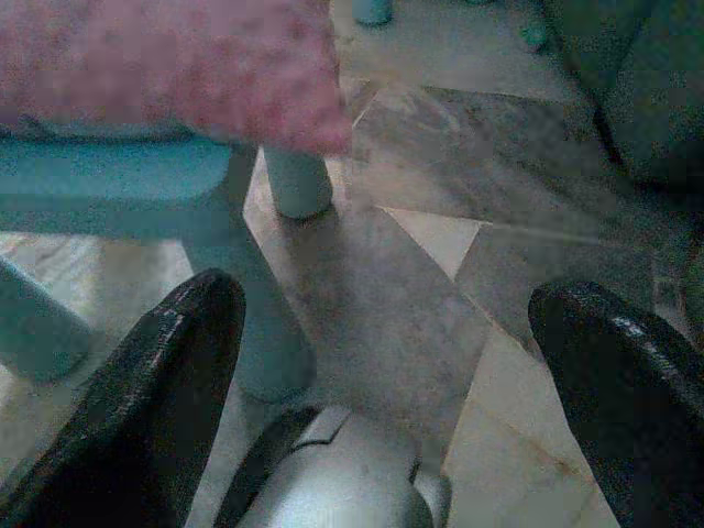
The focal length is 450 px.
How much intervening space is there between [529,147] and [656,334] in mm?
747

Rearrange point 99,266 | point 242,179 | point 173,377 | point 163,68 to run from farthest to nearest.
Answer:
point 99,266 → point 242,179 → point 163,68 → point 173,377

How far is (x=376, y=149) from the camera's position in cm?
76.0

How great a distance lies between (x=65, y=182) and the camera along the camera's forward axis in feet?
0.84

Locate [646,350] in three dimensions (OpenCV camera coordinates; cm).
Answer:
(4.3, 1.4, 6.7)

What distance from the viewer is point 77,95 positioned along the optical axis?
229 millimetres

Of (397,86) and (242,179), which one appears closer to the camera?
(242,179)

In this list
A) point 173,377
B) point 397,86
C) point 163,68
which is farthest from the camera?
point 397,86

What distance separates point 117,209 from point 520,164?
24.82 inches

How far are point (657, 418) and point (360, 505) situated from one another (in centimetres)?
10.6

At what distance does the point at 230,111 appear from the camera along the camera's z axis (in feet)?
0.76

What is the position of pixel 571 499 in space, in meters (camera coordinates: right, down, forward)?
(0.218, 0.241, 0.451)

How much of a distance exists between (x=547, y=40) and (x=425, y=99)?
304 mm

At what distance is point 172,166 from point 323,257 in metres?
0.38

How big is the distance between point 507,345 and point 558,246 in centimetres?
17.5

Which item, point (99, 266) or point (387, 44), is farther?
point (387, 44)

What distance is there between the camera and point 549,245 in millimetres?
628

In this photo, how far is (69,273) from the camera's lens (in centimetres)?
61.1

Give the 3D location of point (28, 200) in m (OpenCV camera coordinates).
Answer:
(-0.189, -0.034, 0.260)

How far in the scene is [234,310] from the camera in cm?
9.5

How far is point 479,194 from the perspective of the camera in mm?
691

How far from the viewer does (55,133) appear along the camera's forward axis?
0.864ft

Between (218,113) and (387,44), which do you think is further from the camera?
(387,44)
